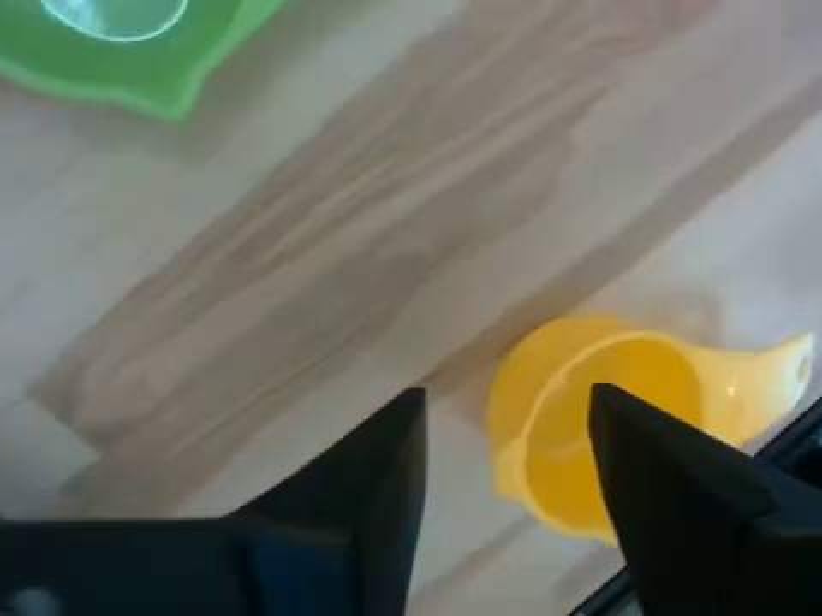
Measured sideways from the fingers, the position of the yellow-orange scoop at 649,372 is 5.5 centimetres to the right.
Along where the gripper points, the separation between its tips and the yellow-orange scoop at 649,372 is 7.3 centimetres.
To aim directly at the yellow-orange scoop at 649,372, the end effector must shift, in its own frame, down.
